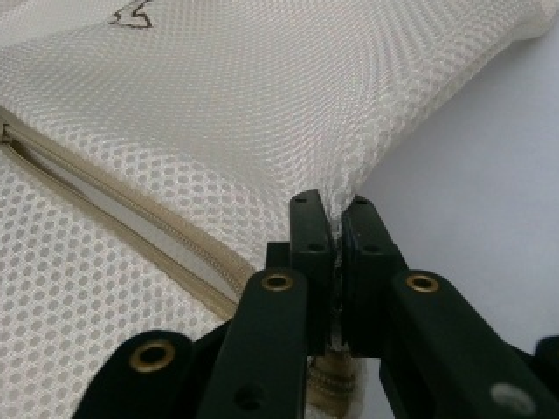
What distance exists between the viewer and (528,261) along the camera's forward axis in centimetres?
14.2

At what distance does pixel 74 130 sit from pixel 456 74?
13.4 centimetres

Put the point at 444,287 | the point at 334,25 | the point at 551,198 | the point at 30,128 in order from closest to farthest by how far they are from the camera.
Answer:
the point at 444,287 < the point at 30,128 < the point at 551,198 < the point at 334,25

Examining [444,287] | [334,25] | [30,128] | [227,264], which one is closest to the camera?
[444,287]

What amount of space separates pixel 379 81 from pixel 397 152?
0.129ft

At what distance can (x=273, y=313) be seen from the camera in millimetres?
63

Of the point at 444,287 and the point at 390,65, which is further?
the point at 390,65

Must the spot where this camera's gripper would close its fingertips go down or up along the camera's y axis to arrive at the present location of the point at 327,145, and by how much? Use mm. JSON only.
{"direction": "up", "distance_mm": 30}

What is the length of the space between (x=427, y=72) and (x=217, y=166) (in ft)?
0.27

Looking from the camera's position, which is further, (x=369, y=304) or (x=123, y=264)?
(x=123, y=264)

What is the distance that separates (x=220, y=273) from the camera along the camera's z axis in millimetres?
97

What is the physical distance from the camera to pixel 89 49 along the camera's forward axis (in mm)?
190

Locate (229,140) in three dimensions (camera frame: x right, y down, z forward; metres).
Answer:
(-0.020, -0.028, 0.155)

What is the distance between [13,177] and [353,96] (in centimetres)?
13.0

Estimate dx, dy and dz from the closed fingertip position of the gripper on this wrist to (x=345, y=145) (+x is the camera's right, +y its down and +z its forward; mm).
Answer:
(8, -27, 11)

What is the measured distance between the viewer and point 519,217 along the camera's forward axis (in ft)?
0.50

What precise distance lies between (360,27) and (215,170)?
122 millimetres

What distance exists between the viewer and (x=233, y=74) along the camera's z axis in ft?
0.62

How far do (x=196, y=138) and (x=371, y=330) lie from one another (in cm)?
10.0

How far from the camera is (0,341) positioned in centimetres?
9.9

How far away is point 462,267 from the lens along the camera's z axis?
145 millimetres

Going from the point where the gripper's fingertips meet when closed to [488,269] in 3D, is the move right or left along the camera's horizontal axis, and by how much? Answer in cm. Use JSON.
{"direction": "right", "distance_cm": 6.7}

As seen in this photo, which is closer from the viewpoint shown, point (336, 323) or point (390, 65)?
point (336, 323)

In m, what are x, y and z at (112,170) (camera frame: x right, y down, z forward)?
(-0.050, -0.012, 0.116)

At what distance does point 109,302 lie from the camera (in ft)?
0.32

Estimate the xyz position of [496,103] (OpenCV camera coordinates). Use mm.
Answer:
(110, -54, 187)

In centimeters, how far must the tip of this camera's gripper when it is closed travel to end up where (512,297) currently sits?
8.1
